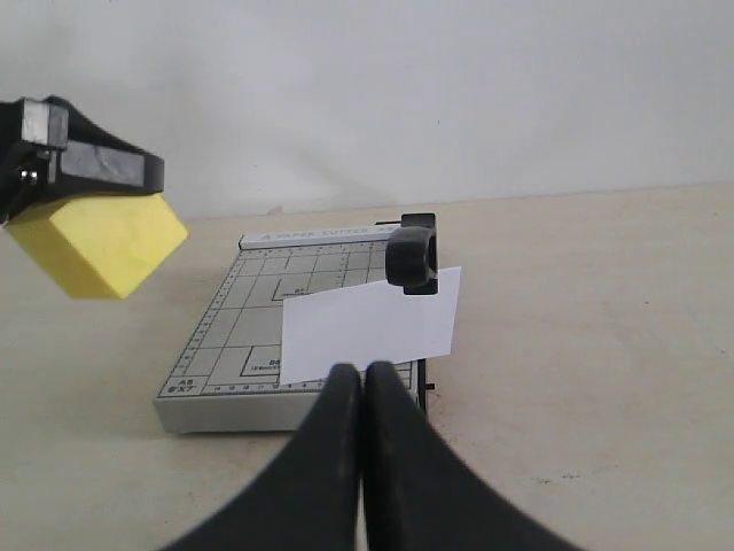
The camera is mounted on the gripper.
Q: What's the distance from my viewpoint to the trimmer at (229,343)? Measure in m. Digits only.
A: 0.427
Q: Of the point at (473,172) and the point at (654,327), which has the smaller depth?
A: point at (654,327)
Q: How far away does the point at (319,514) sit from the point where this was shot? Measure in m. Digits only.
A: 0.066
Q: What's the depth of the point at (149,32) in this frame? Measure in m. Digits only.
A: 0.626
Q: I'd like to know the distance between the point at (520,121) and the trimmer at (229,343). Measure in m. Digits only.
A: 0.401
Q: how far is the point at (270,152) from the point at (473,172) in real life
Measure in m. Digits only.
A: 0.244
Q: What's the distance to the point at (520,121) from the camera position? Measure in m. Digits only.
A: 0.628
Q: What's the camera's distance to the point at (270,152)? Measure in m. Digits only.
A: 0.683
